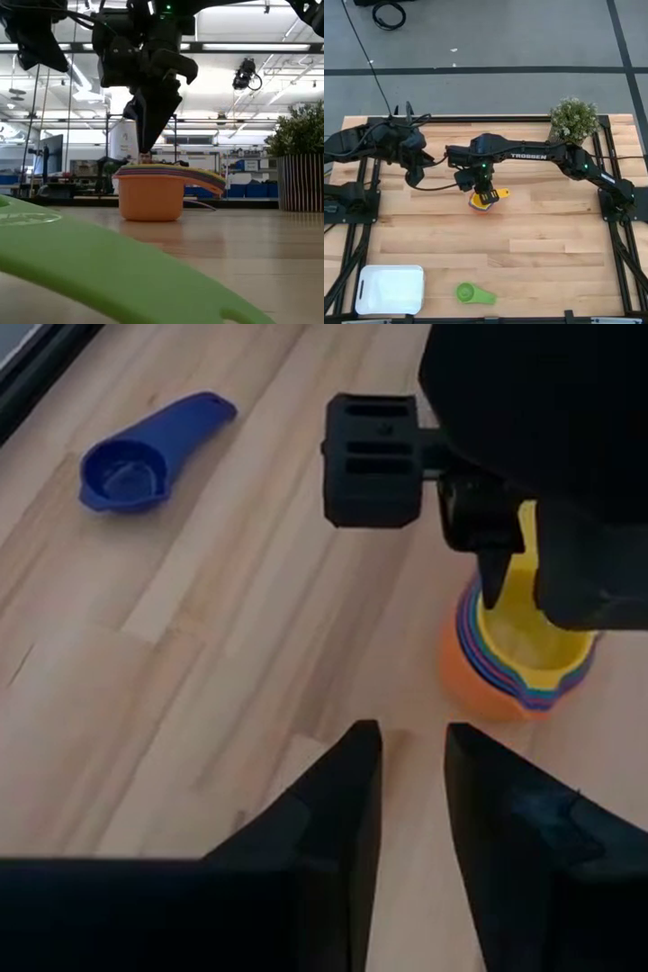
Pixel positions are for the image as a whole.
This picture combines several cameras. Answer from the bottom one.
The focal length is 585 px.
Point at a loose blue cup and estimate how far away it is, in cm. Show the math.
Pixel: (148, 455)
Edges: (140, 421), (174, 484)
Span in pixels = √((174 - 140)² + (484 - 421)²) = 72 px
Real span ≈ 4.8 cm
Distance from the camera = focal length × real span / span in pixels = 585 × 4.8 / 72 = 39.0 cm
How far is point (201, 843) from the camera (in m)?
0.308
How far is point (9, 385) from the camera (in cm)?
38.8
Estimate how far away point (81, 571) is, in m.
0.355
